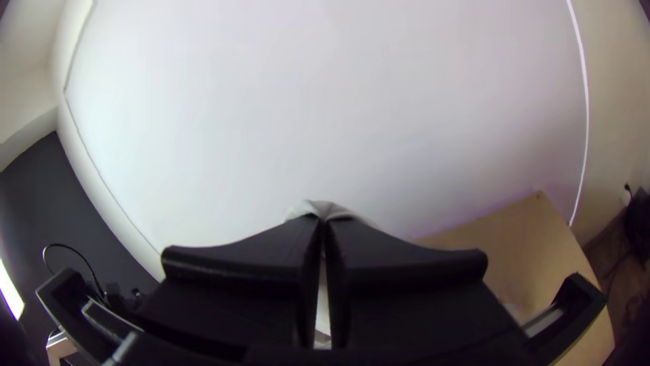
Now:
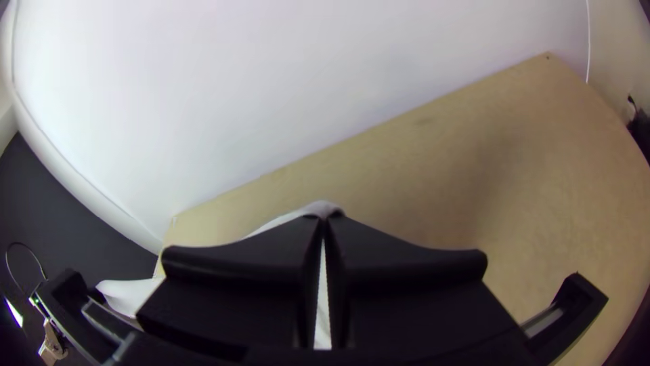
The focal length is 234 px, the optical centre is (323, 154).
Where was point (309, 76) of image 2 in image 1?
[369, 207]
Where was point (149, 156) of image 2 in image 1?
[214, 227]
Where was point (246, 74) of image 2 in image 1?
[324, 198]
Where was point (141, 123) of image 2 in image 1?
[216, 202]
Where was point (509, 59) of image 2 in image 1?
[511, 196]
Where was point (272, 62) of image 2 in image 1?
[345, 194]
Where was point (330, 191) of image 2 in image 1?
hidden
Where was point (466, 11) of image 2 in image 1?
[484, 168]
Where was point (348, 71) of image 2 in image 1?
[396, 207]
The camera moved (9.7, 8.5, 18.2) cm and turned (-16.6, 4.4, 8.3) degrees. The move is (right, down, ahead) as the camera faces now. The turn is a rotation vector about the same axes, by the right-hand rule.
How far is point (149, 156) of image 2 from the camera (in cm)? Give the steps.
Match in image 1: (214, 227)
Lens distortion: too large to triangulate
Depth ≈ 52.0 cm
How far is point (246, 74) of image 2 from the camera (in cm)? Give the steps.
Match in image 1: (324, 198)
Lens distortion: too large to triangulate
Depth ≈ 37.7 cm
